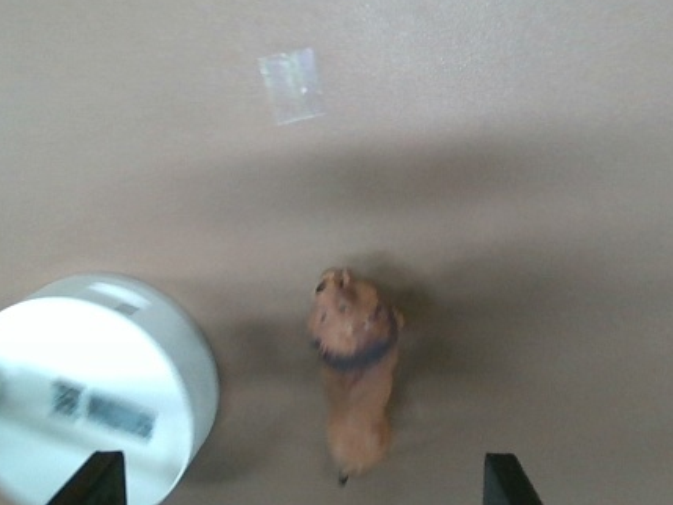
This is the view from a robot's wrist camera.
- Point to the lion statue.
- [353, 369]
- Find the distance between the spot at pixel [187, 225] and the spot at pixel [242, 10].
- They're about 10.0 cm apart.
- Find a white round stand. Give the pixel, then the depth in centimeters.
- [90, 392], 28.6 cm
